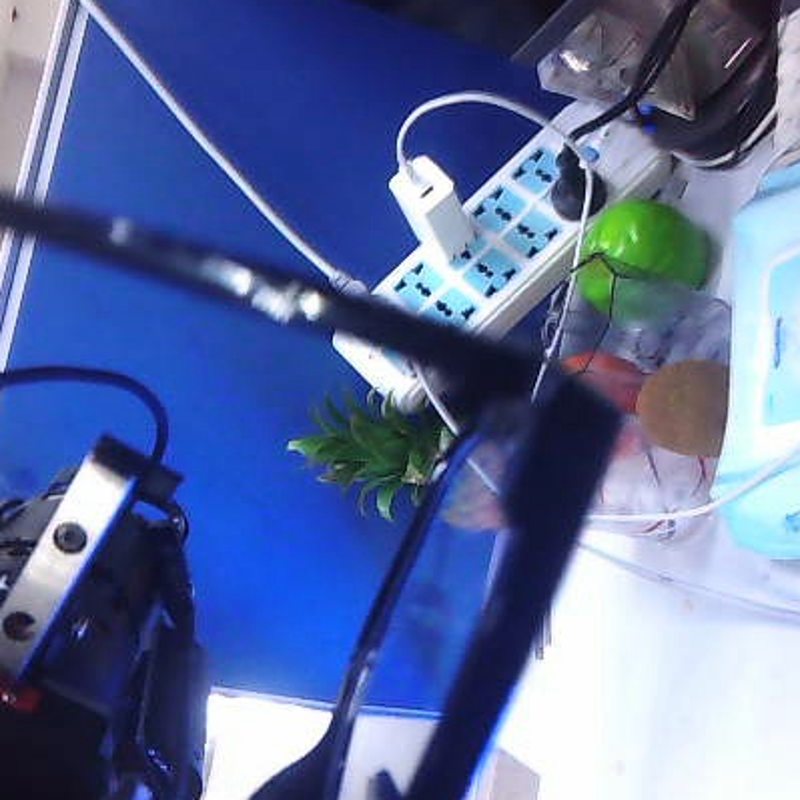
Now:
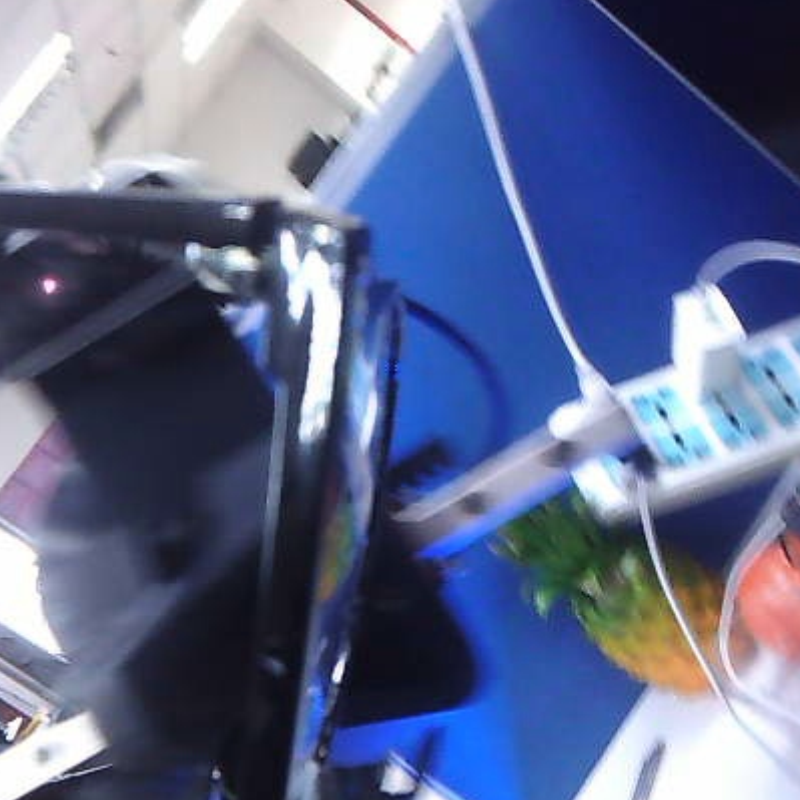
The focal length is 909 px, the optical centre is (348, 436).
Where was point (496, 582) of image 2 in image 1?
[341, 506]
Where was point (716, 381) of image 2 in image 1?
[456, 238]
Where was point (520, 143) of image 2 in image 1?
[190, 86]
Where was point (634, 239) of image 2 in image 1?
[338, 135]
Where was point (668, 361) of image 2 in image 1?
[417, 237]
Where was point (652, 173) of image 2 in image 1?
[330, 66]
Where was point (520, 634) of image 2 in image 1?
[384, 543]
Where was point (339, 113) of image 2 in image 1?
hidden
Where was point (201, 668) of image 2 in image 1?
moved
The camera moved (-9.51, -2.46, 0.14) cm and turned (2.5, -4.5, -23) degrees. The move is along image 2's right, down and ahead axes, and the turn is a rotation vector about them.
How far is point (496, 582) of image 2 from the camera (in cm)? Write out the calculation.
Same point in image 1: (341, 506)
Lens distortion: small
Corrected for the turn = (341, 506) rotated by (-2.5, 4.5, 23) degrees = (376, 551)
Disparity in x = 376 - 496 = -120 px
Pixels from centre = 376 - 348 = 28 px
Depth = (focal length * move right - pixels from centre * move ahead) / disparity = (909 * (-9.51) - 28 * 0.14) / (-120) = (-8644.59 - 3.92) / (-120) = -8648.51 / (-120) = 72.1 cm
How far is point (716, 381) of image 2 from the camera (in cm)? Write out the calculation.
Same point in image 1: (456, 238)
Lens distortion: small
Corrected for the turn = (456, 238) rotated by (-2.5, 4.5, 23) degrees = (588, 348)
Disparity in x = 588 - 716 = -128 px
Pixels from centre = 588 - 348 = 240 px
Depth = (focal length * move right - pixels from centre * move ahead) / disparity = (909 * (-9.51) - 240 * 0.14) / (-128) = (-8644.59 - 33.6) / (-128) = -8678.19 / (-128) = 67.8 cm
